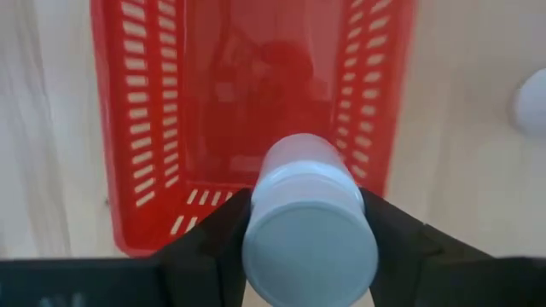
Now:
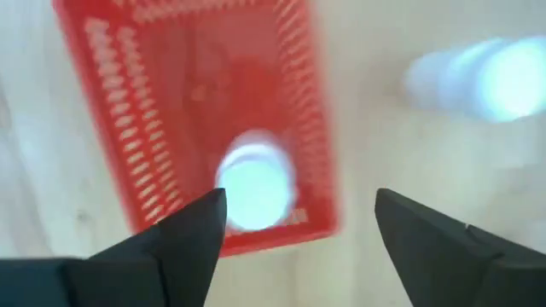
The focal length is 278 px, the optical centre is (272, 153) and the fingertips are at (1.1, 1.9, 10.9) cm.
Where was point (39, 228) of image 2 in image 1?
[61, 209]
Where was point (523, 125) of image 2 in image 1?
out of view
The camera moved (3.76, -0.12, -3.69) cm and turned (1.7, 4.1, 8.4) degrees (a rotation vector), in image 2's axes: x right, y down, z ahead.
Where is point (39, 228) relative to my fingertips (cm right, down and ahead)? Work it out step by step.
In image 1: (61, 209)
Lens distortion: too large to triangulate
Depth ≈ 20.8 cm
Right of the camera ≈ -17.6 cm
Down from the camera ≈ 5.7 cm
Offset = (right, down, depth) - fingertips = (-17.6, 5.7, 20.8) - (1.1, 1.9, 10.9) = (-18.7, 3.8, 9.9) cm
Would closing now pinch that exact spot? no
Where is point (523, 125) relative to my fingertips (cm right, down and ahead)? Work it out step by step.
In image 1: out of view, so can't triangulate
Depth ≈ 21.3 cm
Right of the camera ≈ 19.5 cm
Down from the camera ≈ -2.2 cm
Offset = (right, down, depth) - fingertips = (19.5, -2.2, 21.3) - (1.1, 1.9, 10.9) = (18.4, -4.1, 10.4) cm
Would closing now pinch that exact spot? no
